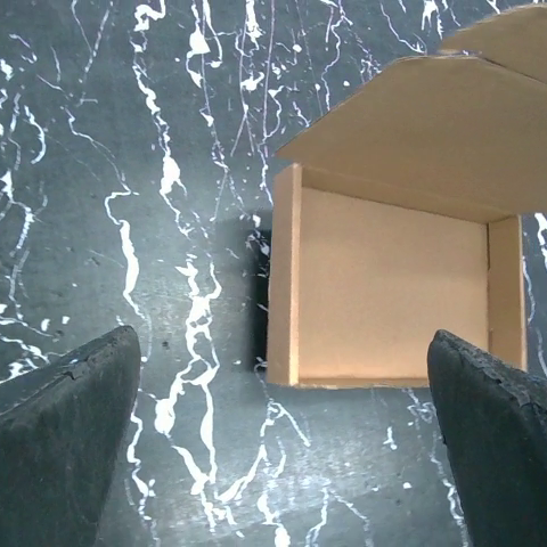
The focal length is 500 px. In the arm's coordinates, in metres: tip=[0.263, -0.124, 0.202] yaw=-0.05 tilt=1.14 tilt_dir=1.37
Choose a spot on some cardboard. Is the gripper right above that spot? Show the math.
Cardboard: at (462, 145)
Where the gripper would land: (194, 369)
Gap right in the picture ≈ 0.109 m
Gap up in the picture ≈ 0.108 m
Picture right, in the arm's axes = (cos(yaw), sin(yaw)) = (cos(-0.05), sin(-0.05)) = (0.999, -0.050)
Picture up, in the arm's axes = (-sin(yaw), cos(yaw)) = (0.050, 0.999)
Move = gap right · picture right + gap up · picture up = 0.109 · (0.999, -0.050) + 0.108 · (0.050, 0.999) = (0.114, 0.102) m
Target = tip + move = (0.263, -0.124) + (0.114, 0.102) = (0.377, -0.022) m
Length of the move = √(0.114² + 0.102²) = 0.153 m
Lined up (within 0.02 m)? 0.153 ≥ 0.02, so no
